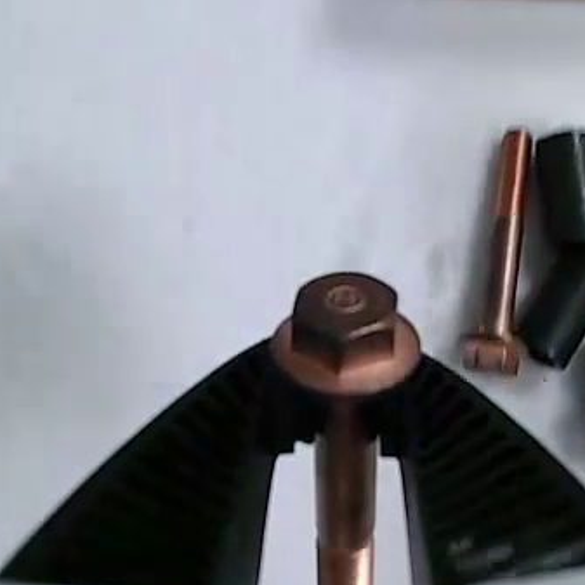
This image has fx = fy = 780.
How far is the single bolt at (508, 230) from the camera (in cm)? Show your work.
Real span: about 7.6 cm
Edge pixels: (489, 370), (523, 129)
Span in the image = sqrt((523 - 489)^2 + (370 - 129)^2) = 243 px
Depth = focal length * real span / span in the image = 780 * 7.6 / 243 = 24.4 cm
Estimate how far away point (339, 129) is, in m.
0.248
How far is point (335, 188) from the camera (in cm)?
24.4
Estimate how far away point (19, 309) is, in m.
0.229
